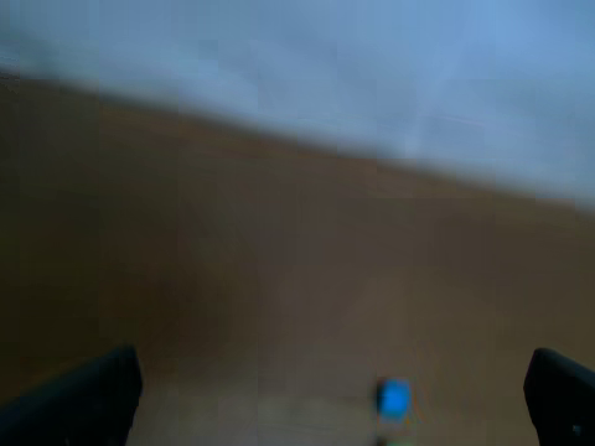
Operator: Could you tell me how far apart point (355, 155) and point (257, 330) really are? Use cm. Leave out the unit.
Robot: 29.8
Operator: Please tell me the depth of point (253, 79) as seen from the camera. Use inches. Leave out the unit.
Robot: 22.9
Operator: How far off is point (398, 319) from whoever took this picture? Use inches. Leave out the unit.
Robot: 19.0
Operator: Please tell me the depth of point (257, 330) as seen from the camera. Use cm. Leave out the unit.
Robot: 44.9
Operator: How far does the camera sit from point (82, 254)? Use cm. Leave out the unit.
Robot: 45.9
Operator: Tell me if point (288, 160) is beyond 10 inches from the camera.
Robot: Yes
